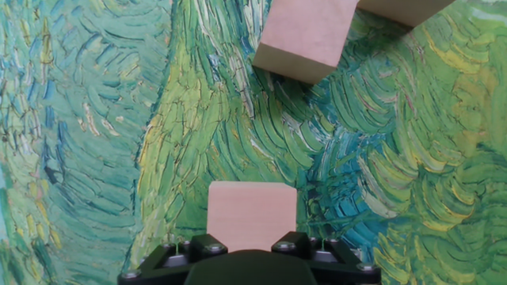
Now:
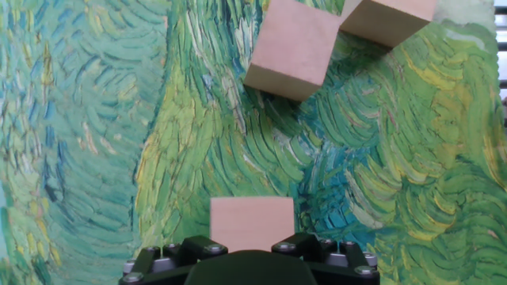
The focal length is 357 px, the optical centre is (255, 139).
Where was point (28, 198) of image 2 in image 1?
[27, 179]
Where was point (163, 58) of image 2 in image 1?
[167, 36]
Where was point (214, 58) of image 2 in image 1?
[221, 37]
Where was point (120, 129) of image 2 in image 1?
[122, 111]
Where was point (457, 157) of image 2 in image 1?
[478, 145]
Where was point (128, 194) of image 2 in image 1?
[130, 177]
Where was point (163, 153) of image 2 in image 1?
[167, 137]
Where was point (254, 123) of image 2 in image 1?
[263, 106]
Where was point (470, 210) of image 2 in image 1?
[490, 201]
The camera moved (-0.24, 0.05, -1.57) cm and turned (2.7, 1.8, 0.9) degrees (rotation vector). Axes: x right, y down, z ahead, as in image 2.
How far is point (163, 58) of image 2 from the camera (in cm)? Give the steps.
Same point in image 1: (167, 36)
Lens distortion: small
With the camera's turn undone = (167, 36) rotated by (-2.7, -1.8, -0.9) degrees = (155, 55)
Parallax in x = 155 − 163 = -8 px, too small to triangulate
Depth ≈ 31.8 cm
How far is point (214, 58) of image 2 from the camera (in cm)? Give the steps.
Same point in image 1: (221, 37)
Lens distortion: small
With the camera's turn undone = (221, 37) rotated by (-2.7, -1.8, -0.9) degrees = (209, 55)
Parallax in x = 209 − 214 = -5 px, too small to triangulate
Depth ≈ 32.5 cm
